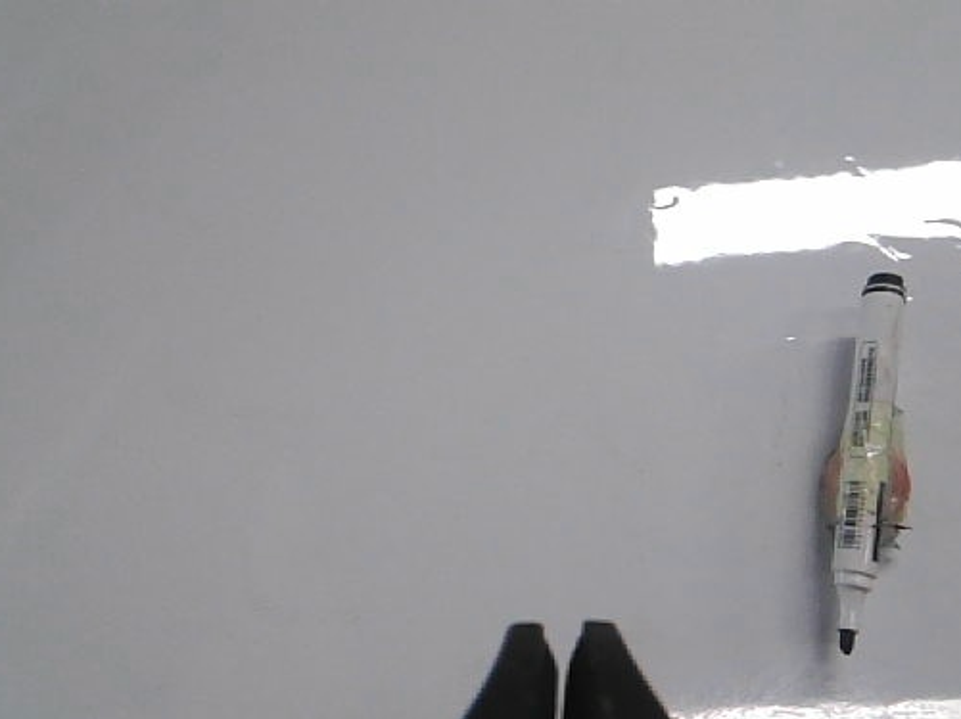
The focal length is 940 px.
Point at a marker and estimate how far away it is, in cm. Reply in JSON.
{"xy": [864, 474], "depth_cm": 32.4}
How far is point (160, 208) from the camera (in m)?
0.393
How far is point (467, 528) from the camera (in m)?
0.343
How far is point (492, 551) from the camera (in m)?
0.340
